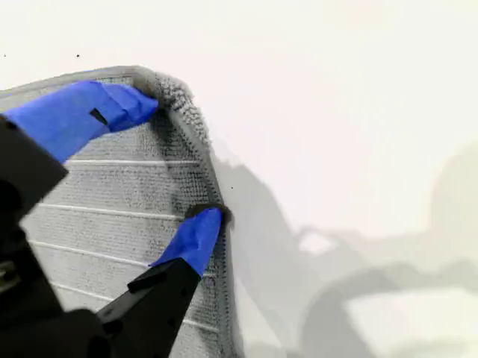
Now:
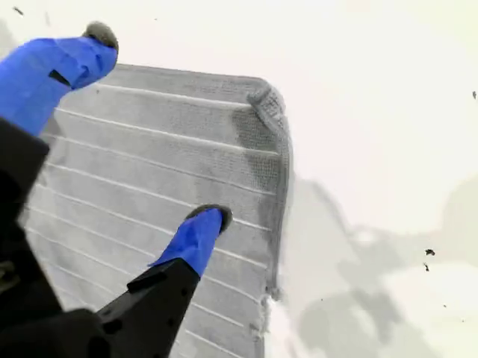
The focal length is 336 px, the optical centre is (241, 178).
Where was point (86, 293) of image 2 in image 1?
out of view
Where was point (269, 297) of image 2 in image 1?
out of view
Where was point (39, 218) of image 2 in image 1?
out of view
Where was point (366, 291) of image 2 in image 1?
out of view
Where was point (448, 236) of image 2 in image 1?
out of view
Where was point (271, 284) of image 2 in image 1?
out of view
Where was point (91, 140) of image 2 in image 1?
hidden
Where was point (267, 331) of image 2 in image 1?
out of view
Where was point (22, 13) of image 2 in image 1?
out of view
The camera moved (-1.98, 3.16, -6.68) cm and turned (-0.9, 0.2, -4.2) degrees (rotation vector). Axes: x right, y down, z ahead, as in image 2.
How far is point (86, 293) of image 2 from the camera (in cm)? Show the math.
In image 1: out of view, so can't triangulate
Depth: about 33.1 cm
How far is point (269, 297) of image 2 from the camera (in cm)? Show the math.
In image 1: out of view, so can't triangulate
Depth: about 23.4 cm
